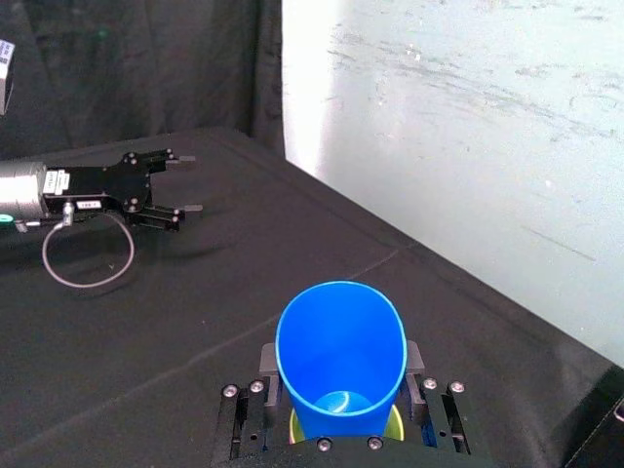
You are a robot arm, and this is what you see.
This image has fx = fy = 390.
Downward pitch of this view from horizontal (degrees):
34
